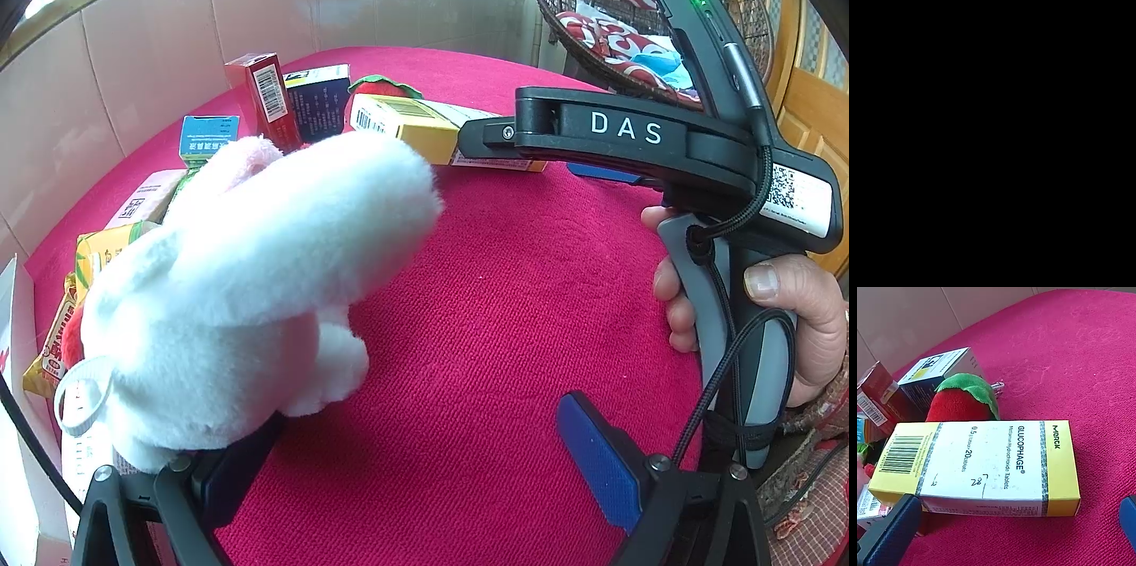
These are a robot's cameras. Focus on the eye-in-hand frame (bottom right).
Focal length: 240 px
Input: Of the surface at (x=943, y=308) and the red carton at (x=876, y=396), which has the smaller depth?
[1] the surface at (x=943, y=308)
[2] the red carton at (x=876, y=396)
Output: 2
Input: what is distance of the dark blue box at (x=938, y=370) to the camera
[1] 33.5 centimeters
[2] 66.4 centimeters
[3] 47.1 centimeters
[4] 23.8 centimeters
Output: 4
Input: Tell me whether the surface at (x=1043, y=482) is closer to the camera than the plush strawberry at (x=965, y=402).
[1] Yes
[2] No
Output: 1
